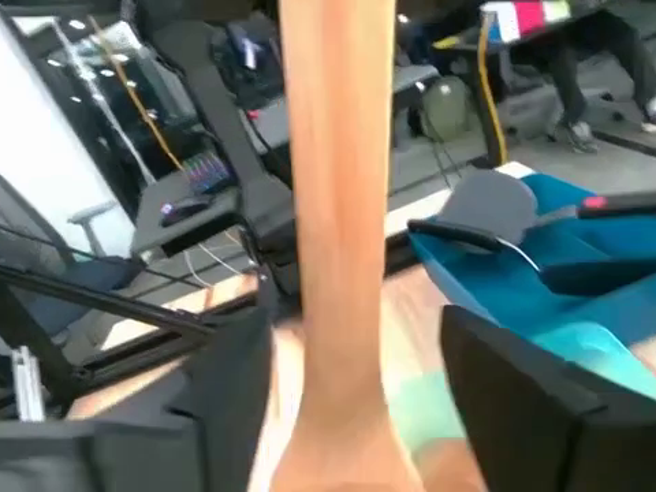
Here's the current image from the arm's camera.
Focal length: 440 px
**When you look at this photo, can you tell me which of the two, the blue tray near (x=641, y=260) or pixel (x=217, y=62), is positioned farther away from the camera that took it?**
Pixel (x=217, y=62)

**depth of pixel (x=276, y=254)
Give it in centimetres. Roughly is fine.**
58 centimetres

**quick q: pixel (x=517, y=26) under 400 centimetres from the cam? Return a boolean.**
True

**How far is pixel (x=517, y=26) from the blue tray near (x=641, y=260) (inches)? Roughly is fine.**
78 inches

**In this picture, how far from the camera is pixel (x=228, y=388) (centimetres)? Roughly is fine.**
7 centimetres

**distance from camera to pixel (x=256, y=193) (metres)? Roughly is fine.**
0.55 metres

